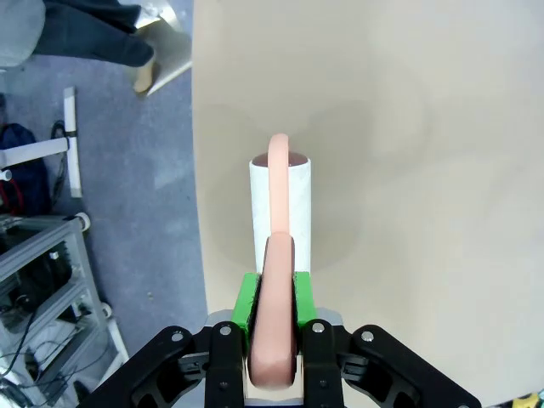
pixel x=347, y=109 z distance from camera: 23.9 cm
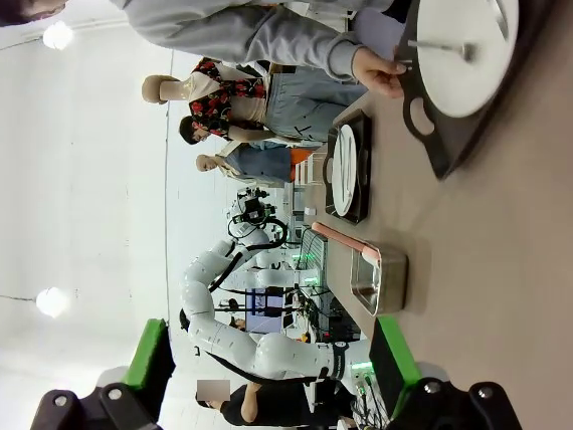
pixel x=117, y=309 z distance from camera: 499.2 cm
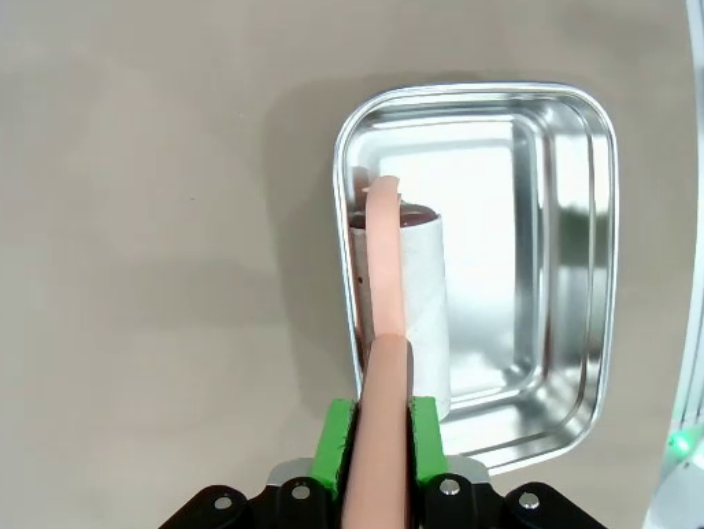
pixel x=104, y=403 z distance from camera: 25.0 cm
